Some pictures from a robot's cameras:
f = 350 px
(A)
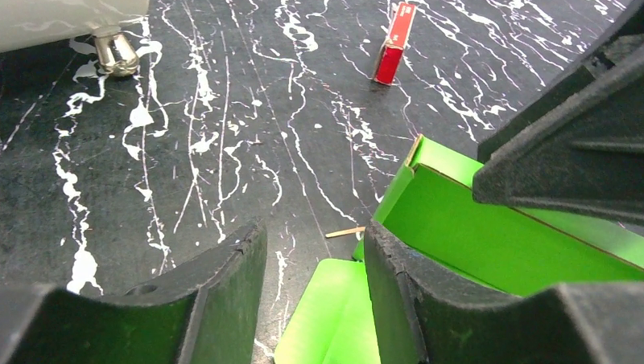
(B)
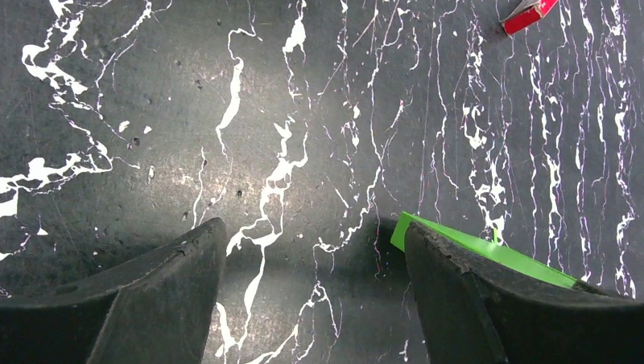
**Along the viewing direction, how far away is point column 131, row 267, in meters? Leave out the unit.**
0.091

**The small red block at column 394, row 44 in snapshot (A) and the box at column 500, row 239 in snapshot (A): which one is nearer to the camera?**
box

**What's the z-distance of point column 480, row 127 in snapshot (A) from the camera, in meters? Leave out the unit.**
0.285

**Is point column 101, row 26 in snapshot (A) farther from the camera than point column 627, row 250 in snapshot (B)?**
No.

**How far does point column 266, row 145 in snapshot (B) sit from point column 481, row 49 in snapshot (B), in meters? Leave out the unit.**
0.250

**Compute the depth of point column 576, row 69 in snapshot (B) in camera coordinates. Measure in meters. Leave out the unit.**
0.432

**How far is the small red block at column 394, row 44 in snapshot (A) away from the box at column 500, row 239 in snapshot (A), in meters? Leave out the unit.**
0.178

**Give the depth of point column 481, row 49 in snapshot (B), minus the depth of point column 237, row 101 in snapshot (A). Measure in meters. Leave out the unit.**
0.086

